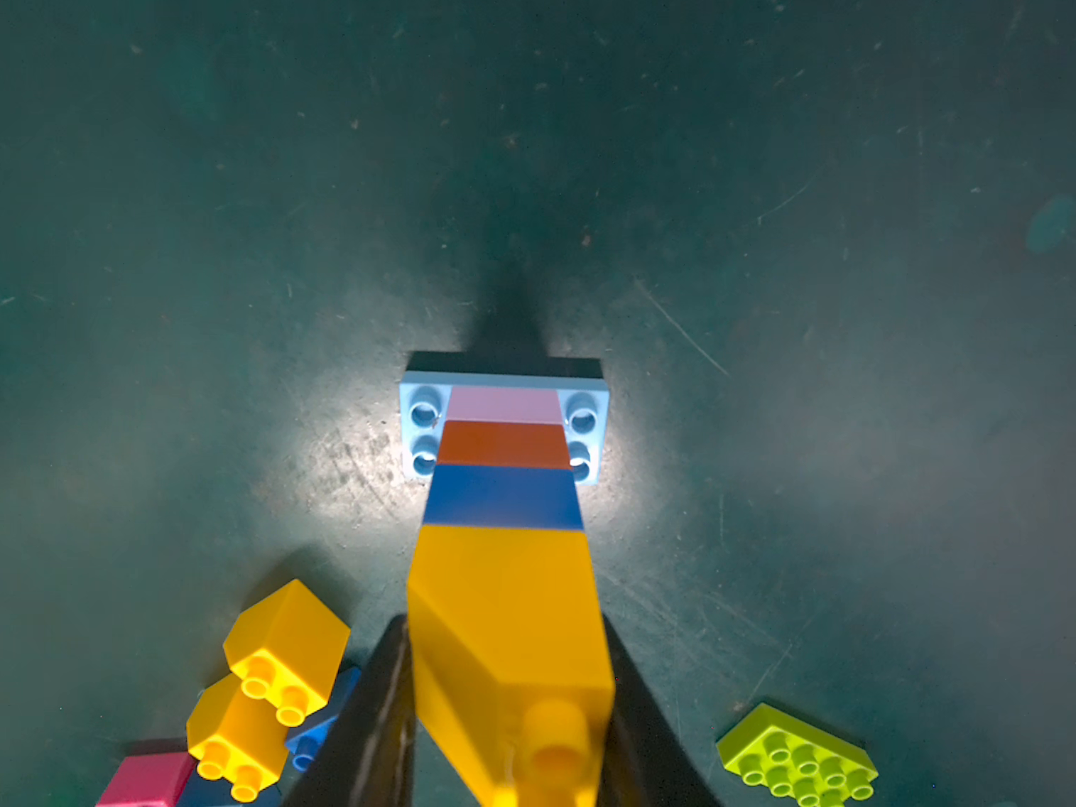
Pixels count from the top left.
To give the pink brick located at (478, 403) more sideways clearance from the yellow brick located at (288, 639), which way should the pink brick located at (478, 403) be slid in the image, left or right?
right
Viewing this photo the right way up, on which side of the yellow brick located at (288, 639) does the pink brick located at (478, 403) appear: left or right?
right
If the screen darkens row by row starting at the bottom, which of the yellow brick located at (288, 639) or the pink brick located at (478, 403) goes dark first?
the yellow brick
